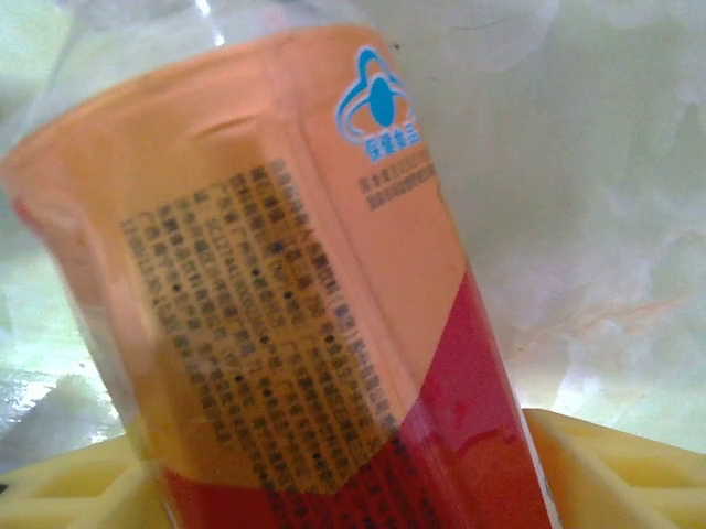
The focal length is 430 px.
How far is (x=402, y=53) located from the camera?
0.304 ft

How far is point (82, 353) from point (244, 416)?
2.93 inches

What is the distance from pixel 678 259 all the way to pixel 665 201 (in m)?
0.01

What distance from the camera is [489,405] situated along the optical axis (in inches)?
2.54

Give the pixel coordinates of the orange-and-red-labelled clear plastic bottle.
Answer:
(298,308)

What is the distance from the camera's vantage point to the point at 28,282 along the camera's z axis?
101mm

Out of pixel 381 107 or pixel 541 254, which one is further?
pixel 541 254

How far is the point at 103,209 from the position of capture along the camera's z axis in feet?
0.18

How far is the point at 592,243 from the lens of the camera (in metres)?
0.10

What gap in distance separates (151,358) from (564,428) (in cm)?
7.1

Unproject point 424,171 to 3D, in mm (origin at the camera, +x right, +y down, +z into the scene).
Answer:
(10, -14, 66)

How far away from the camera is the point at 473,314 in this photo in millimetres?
66

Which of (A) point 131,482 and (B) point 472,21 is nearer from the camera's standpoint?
(A) point 131,482

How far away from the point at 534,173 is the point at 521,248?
0.058 ft

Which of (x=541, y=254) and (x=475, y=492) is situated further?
(x=541, y=254)

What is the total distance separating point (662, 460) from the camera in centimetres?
6.7

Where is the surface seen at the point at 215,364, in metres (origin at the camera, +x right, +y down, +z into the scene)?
(-0.018, 0.012, 0.053)

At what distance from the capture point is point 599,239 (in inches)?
4.06
